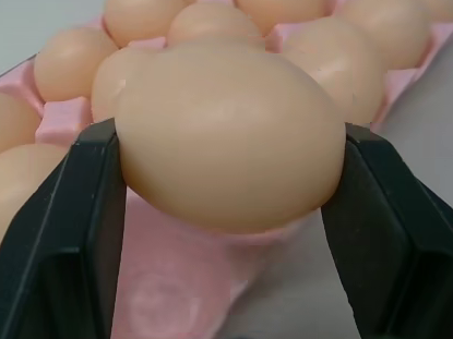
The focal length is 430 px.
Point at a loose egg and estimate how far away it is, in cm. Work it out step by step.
Location: (226, 106)
Endpoints: (115, 123), (343, 152)
Span in pixels = √((343 - 115)² + (152 - 123)²) = 230 px
True span ≈ 4.5 cm
Depth = focal length · true span / span in pixels = 430 · 4.5 / 230 = 8.4 cm
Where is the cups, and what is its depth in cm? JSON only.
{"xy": [166, 281], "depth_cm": 13.2}
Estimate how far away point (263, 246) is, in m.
0.14
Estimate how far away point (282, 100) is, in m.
0.08
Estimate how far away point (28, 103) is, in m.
0.17
